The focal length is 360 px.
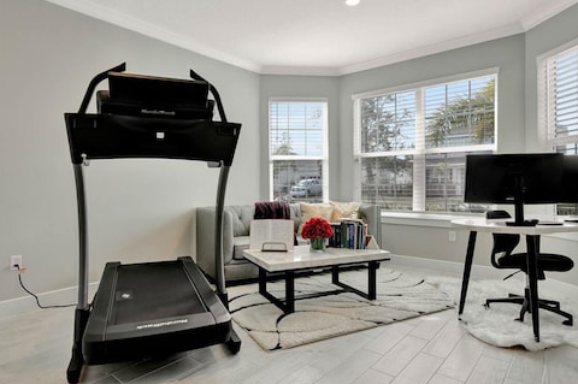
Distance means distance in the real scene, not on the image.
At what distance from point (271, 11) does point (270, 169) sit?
2.16m

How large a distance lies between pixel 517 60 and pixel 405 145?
147cm

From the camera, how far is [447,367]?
2044 millimetres

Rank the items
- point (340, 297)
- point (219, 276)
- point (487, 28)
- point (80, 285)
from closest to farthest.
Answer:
point (80, 285) → point (219, 276) → point (340, 297) → point (487, 28)

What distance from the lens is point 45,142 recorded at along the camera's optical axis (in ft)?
9.54

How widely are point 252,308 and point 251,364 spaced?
86 centimetres

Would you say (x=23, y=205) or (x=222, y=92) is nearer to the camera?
(x=23, y=205)

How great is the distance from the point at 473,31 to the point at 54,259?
4788 millimetres

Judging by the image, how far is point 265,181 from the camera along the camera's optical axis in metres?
4.98

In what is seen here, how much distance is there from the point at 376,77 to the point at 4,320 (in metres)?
4.76

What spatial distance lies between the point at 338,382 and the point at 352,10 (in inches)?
124

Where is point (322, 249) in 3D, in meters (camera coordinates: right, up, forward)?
(0.28, -0.49, 3.08)

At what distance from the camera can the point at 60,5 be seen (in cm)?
296

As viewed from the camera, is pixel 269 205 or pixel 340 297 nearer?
pixel 340 297

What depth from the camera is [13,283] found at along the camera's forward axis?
2.75 meters

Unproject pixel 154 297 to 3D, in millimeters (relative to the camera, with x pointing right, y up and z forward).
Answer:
(-871, -682, 2286)

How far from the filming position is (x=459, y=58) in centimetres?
423

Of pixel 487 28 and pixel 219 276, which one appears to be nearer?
pixel 219 276

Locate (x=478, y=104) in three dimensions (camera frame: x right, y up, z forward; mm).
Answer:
(2161, 1011, 4173)

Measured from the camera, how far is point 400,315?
109 inches

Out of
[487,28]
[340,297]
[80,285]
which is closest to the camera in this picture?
[80,285]

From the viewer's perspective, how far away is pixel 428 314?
9.31ft

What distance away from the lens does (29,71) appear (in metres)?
2.80
